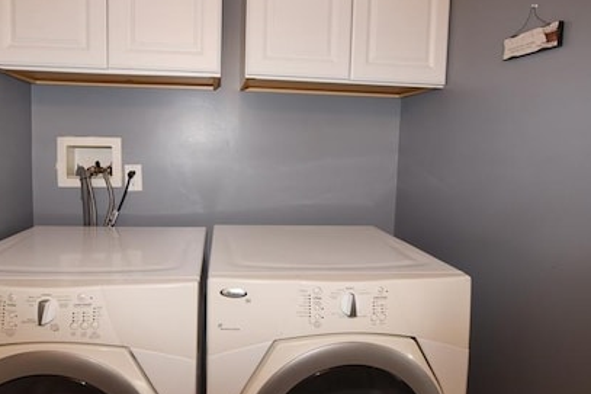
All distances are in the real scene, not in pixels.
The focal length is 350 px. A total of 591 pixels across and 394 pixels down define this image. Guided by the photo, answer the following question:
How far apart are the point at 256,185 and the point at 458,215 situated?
88cm

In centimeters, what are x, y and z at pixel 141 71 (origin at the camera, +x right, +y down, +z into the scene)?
(-58, -47, 120)

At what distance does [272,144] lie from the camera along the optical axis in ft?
5.63

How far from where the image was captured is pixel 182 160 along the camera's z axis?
1614 millimetres

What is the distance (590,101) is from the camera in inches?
37.4

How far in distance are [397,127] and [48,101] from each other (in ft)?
5.61

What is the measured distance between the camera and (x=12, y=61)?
1073mm

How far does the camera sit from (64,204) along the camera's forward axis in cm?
152

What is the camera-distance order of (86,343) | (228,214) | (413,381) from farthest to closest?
(228,214)
(413,381)
(86,343)

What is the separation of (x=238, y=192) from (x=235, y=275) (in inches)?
31.6

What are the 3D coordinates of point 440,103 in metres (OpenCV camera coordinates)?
(0.59, -0.40, 1.54)

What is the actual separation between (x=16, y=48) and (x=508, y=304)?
1.86 metres

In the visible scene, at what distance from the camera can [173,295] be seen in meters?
0.88

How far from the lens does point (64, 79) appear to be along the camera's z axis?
1.37 meters

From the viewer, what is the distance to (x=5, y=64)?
107 cm

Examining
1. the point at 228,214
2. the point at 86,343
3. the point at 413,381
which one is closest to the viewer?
the point at 86,343

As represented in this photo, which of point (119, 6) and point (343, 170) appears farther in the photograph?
point (343, 170)

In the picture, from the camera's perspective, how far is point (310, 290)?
97 cm

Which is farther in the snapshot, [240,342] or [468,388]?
[468,388]

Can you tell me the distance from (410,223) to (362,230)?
0.30 meters

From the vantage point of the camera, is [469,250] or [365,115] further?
[365,115]

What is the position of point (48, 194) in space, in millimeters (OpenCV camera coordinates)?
(-1179, -15, 1495)

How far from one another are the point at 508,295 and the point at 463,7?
1044 millimetres
